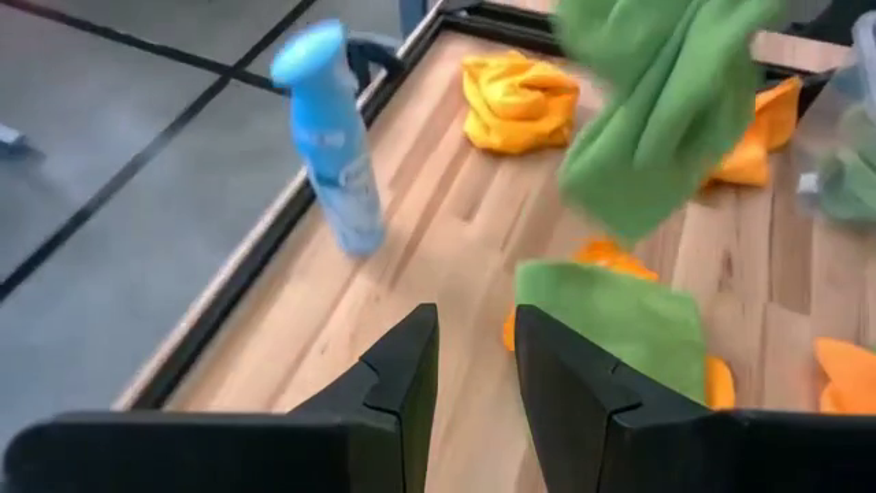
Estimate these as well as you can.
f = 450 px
If the image were rotated by four quarter turns, would the green towel at (637,319) sit on the left or right?
Right
To drop the green towel at (637,319) out of the shot soonest, which way should the camera pan, right or left?
Left
